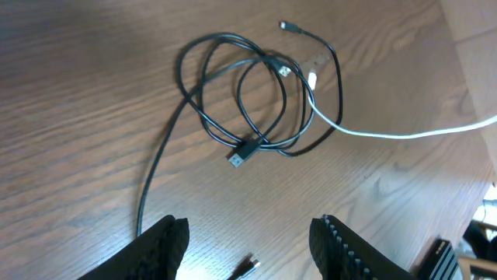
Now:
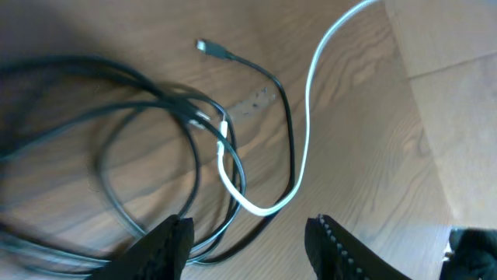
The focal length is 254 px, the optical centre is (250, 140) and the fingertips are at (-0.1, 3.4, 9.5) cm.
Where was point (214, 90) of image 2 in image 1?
[290, 53]
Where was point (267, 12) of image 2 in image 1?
out of view
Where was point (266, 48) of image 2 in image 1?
[323, 24]
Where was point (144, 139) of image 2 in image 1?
[256, 80]
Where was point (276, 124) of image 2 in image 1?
[329, 76]
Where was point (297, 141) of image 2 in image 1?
[344, 89]
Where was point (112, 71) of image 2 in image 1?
[240, 42]
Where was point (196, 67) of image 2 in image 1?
[279, 39]
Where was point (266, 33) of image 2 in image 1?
[323, 13]
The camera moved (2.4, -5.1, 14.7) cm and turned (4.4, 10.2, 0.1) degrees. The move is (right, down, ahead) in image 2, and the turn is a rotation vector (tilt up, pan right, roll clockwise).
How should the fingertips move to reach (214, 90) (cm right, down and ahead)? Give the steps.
Match in image 1: (290, 53)
Lens distortion: small
With the camera's turn undone = (290, 53) rotated by (-4.4, -10.2, -0.1) degrees = (244, 75)
Shift in x = 244 − 214 = 30 px
Pixels from centre = 244 − 250 = -6 px
Depth = (focal length × move right − pixels from centre × move ahead) / shift = (254 × 2.4 − (-6) × 14.7) / 30 = (609.6 − (-88.2)) / 30 = 697.8 / 30 = 23.3 cm
Right of the camera = (x − centre x) × depth / focal length = (214 − 250) × 23.3 / 254 = -3.3 cm
Down from the camera = (y − centre y) × depth / focal length = (90 − 140) × 23.3 / 254 = -4.6 cm
From the fingertips = (right, down, depth) − fingertips = (-3.3, -4.6, 23.3) − (-0.1, 3.4, 9.5) = (-3.2, -8.0, 13.8) cm
Between the fingers? no
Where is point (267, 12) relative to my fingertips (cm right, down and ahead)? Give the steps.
Match in image 1: out of view, so can't triangulate
Estimated depth ≈ 29.2 cm
Right of the camera = (x − centre x) × depth / focal length = (267 − 250) × 29.2 / 254 = 2.0 cm
Down from the camera = (y − centre y) × depth / focal length = (12 − 140) × 29.2 / 254 = -14.7 cm
From the fingertips = (right, down, depth) − fingertips = (2.0, -14.7, 29.2) − (-0.1, 3.4, 9.5) = (2.1, -18.1, 19.7) cm
Between the fingers? no
